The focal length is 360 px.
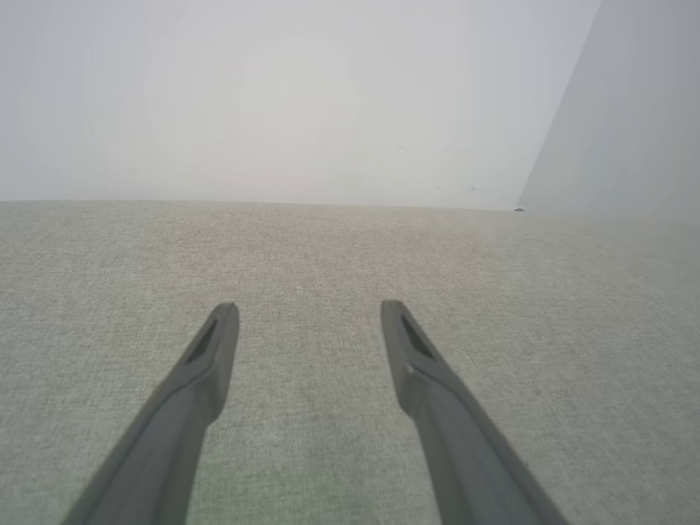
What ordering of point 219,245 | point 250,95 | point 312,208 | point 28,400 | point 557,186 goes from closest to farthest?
point 28,400, point 219,245, point 312,208, point 250,95, point 557,186

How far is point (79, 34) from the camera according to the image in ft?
1.250

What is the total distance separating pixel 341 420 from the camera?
168 millimetres

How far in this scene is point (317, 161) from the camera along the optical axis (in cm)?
54.1

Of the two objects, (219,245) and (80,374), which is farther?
(219,245)

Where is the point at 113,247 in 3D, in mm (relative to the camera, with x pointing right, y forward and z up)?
(-182, 256, 12)

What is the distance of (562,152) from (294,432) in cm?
64.5

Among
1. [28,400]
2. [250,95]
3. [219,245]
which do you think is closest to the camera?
[28,400]

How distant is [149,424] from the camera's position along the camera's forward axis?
0.203ft

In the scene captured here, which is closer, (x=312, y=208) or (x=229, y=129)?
(x=312, y=208)

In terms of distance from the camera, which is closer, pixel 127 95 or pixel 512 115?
pixel 127 95

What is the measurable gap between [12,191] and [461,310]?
0.606 meters

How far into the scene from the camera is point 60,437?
0.140 m

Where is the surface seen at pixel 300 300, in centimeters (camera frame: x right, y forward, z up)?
(-3.2, 22.8, -2.3)

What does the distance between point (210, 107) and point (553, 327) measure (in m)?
0.468

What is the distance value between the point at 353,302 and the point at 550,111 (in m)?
0.538

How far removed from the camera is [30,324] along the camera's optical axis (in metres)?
0.184

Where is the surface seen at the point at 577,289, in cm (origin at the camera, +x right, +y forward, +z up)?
(17.3, 28.7, -2.0)

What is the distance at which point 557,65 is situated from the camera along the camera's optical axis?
0.538 m

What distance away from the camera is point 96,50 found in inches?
15.54

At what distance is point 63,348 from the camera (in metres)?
0.174

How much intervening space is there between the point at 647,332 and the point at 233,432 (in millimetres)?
274

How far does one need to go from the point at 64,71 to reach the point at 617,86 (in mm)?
776
